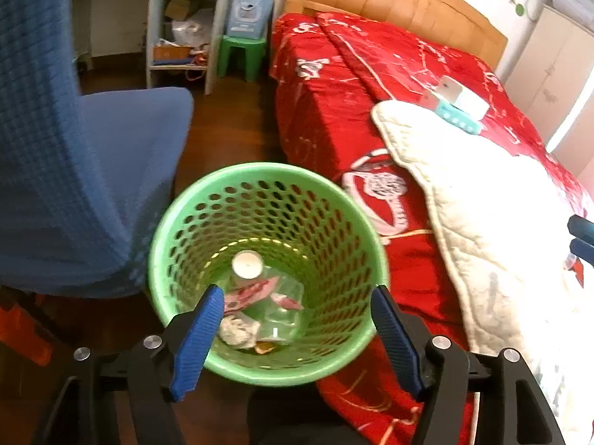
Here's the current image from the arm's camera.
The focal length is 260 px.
farther of the bed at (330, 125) and the green bin: the bed
the bottle depth: 0.432 meters
the bottle - width: 0.054 meters
3D dist the bottle at (248, 265) to the bed: 0.310 meters
